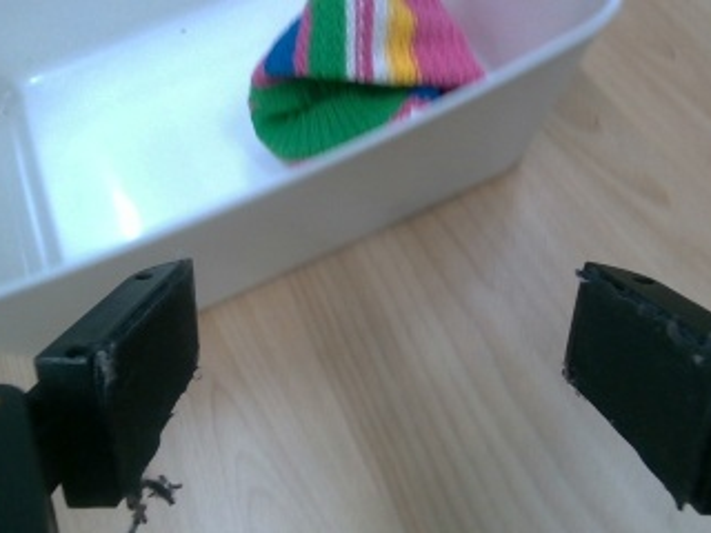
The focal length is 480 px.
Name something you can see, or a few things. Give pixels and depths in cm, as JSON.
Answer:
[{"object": "sock", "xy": [354, 67], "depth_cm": 18.6}]

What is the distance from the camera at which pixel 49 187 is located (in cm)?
24.7

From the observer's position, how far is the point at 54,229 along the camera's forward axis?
0.238 m

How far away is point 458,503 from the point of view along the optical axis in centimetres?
18.9

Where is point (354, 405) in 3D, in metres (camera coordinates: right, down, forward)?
(-0.001, 0.058, 0.204)

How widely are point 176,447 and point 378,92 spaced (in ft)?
0.558

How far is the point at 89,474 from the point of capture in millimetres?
66

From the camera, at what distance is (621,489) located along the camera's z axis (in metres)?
0.189

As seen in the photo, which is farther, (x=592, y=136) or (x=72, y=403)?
(x=592, y=136)

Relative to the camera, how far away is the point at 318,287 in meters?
0.223

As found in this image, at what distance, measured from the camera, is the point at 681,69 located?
0.262 meters

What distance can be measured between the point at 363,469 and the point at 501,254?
0.370 feet

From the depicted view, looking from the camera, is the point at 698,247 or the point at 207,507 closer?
the point at 207,507

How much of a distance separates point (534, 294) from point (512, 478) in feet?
0.257

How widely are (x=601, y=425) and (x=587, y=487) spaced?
0.025 meters

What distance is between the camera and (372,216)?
20.6 centimetres

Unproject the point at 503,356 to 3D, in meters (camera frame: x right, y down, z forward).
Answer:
(0.063, 0.038, 0.209)

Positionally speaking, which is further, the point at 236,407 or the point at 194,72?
the point at 194,72
